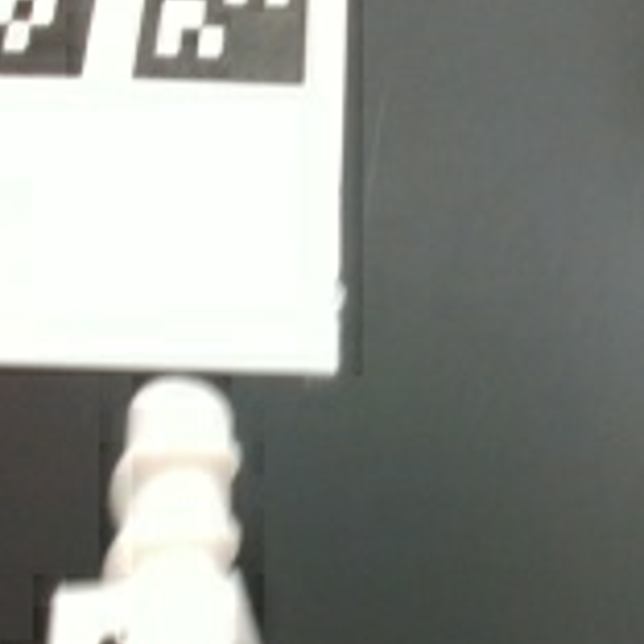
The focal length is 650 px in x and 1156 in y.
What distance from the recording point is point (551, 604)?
0.136 m

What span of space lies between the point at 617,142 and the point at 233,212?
10.3cm

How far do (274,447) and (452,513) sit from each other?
42mm

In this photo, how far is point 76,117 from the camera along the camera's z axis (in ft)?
0.616

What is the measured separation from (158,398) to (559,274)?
97 millimetres

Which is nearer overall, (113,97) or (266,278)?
(266,278)

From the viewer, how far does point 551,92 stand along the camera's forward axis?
0.178 metres

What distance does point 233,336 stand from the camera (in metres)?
0.162

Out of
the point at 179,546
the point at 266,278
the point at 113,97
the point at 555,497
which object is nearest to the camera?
the point at 179,546

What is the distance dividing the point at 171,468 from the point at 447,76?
102 mm

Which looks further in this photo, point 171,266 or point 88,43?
point 88,43

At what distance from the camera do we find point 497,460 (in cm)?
14.7

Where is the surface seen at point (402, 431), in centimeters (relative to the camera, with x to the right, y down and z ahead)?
(1.9, 1.4, 15.1)

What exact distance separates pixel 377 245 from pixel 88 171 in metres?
0.079

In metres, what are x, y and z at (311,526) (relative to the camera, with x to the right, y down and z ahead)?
(-0.002, 0.026, 0.146)

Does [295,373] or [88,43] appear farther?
[88,43]

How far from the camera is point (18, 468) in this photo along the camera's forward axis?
156 millimetres

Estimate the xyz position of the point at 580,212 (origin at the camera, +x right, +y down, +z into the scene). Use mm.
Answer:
(67, -16, 165)

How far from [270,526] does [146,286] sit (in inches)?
1.96

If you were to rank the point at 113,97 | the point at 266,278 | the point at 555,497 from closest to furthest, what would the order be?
the point at 555,497 < the point at 266,278 < the point at 113,97

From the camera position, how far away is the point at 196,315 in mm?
165

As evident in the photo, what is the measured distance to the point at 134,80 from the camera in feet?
0.624

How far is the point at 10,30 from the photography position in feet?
0.654
